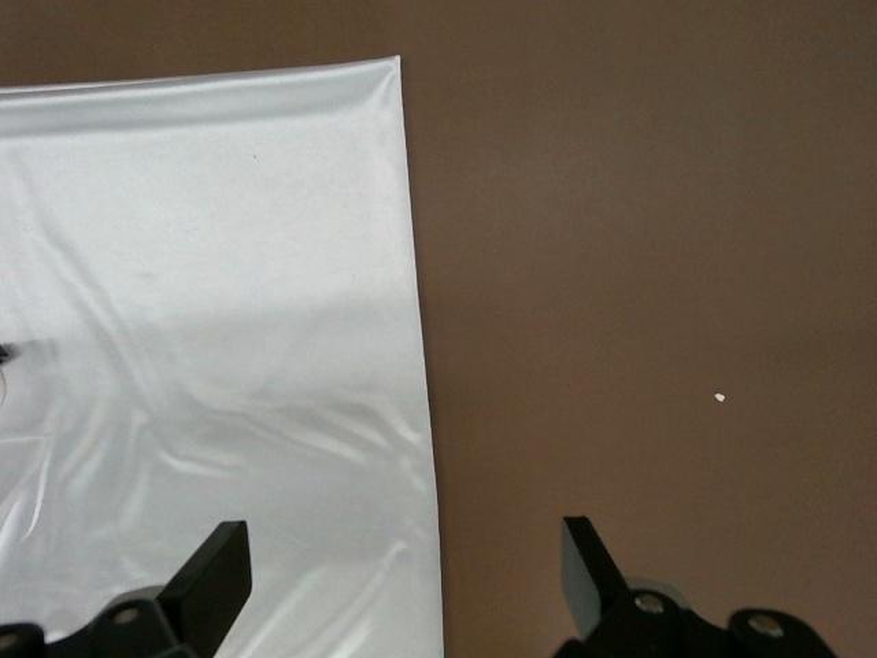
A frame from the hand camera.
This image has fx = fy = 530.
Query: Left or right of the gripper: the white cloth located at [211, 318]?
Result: Left for the white cloth located at [211, 318].
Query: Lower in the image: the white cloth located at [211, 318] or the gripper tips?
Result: In the image, the gripper tips appear lower than the white cloth located at [211, 318].
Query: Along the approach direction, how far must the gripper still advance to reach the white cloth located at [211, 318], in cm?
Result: Something like 38.8 cm.
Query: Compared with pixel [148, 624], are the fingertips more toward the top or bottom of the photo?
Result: The fingertips are nearer the top of the photo than pixel [148, 624].
